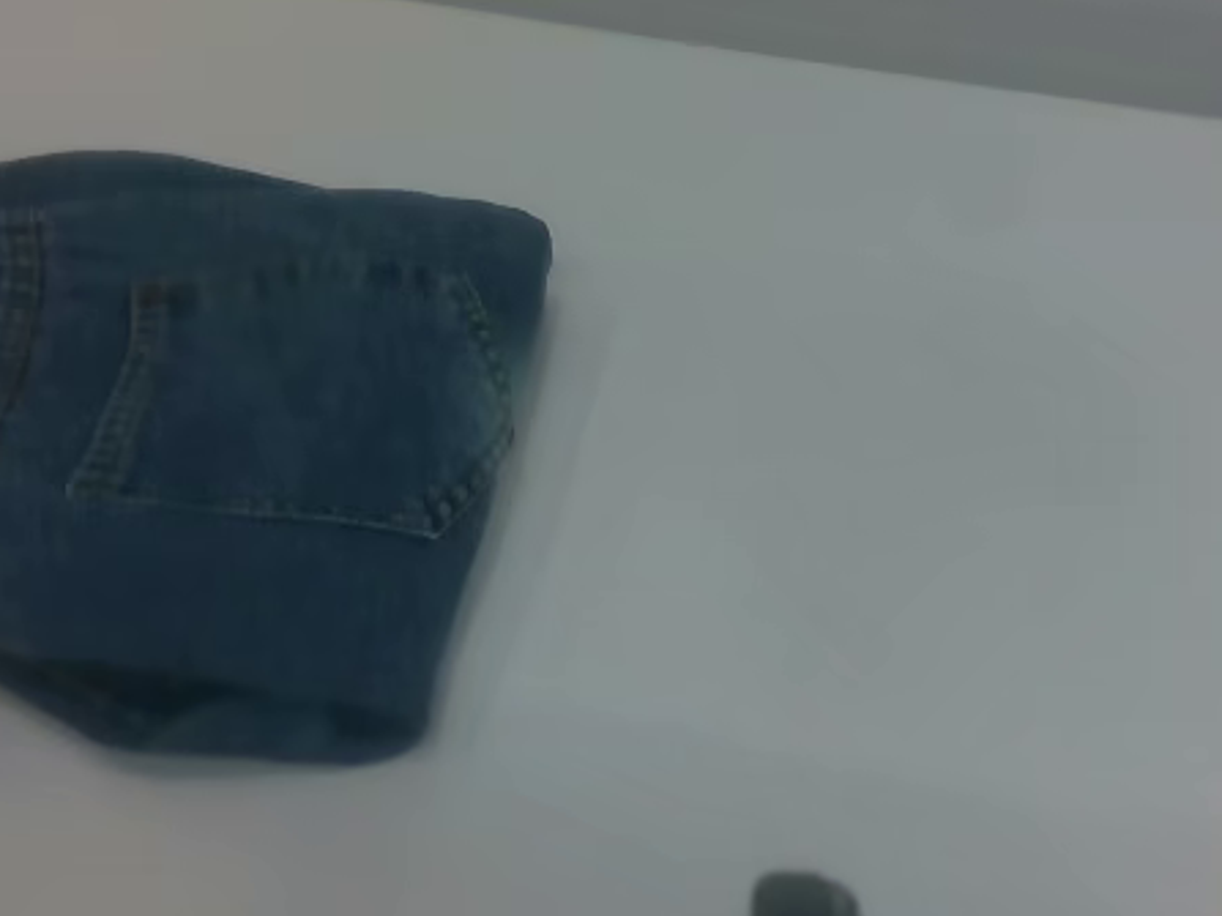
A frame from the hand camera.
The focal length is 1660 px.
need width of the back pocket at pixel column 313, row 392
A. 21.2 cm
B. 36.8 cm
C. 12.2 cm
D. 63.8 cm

C. 12.2 cm

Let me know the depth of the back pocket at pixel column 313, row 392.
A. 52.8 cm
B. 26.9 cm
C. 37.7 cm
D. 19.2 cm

A. 52.8 cm

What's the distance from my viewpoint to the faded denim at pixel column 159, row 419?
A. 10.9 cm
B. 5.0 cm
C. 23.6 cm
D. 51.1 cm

D. 51.1 cm

